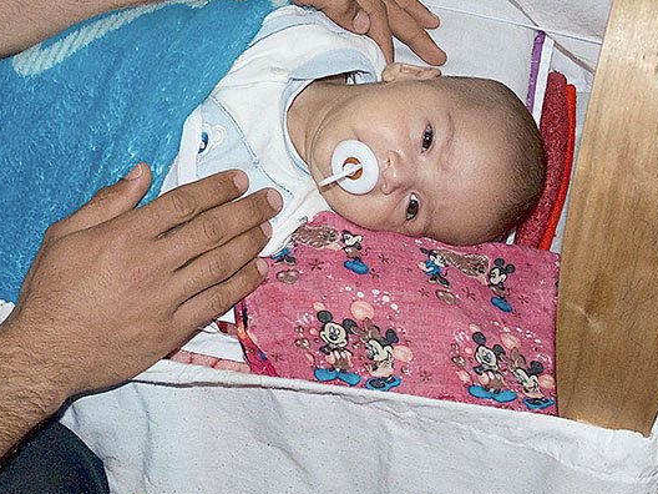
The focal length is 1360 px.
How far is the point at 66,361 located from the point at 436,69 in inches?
19.8

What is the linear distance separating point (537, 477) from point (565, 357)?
130mm

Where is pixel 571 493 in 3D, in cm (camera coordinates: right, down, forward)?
(17, 18, 102)

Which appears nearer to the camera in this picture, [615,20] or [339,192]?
[615,20]

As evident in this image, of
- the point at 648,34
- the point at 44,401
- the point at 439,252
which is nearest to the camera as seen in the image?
the point at 648,34

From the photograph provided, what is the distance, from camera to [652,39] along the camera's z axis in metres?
0.85

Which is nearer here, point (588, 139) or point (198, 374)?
point (588, 139)

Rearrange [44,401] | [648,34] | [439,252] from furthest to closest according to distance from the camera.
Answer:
1. [439,252]
2. [44,401]
3. [648,34]

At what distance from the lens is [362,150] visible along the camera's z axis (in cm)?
122

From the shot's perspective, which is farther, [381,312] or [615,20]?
[381,312]

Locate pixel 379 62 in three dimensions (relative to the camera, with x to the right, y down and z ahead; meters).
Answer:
(0.05, -0.17, 1.31)

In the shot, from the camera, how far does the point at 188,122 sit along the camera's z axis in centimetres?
124

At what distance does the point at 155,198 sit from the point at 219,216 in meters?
0.06

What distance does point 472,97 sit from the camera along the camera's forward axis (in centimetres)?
127

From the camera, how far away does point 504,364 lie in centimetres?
115

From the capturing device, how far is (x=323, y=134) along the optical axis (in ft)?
4.09

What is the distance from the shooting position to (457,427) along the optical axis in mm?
1031

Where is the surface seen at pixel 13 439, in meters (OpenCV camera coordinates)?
(-0.24, 0.15, 1.01)

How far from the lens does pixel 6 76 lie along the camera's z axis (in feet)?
4.15

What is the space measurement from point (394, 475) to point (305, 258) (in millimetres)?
209

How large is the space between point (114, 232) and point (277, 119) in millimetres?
262

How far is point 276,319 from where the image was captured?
115 cm

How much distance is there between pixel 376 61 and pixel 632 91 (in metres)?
0.48
